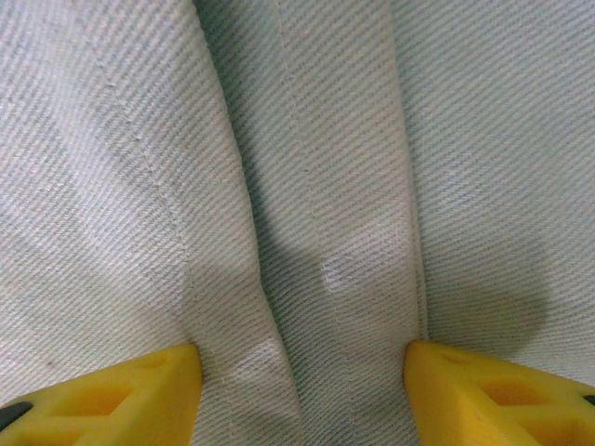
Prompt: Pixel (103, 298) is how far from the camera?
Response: Roughly 0.101 meters.

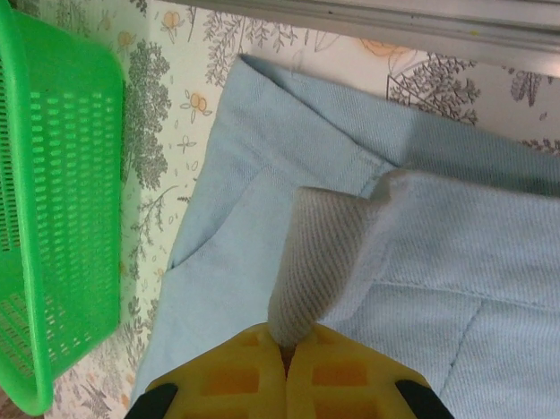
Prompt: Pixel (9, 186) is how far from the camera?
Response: Roughly 0.421 meters.

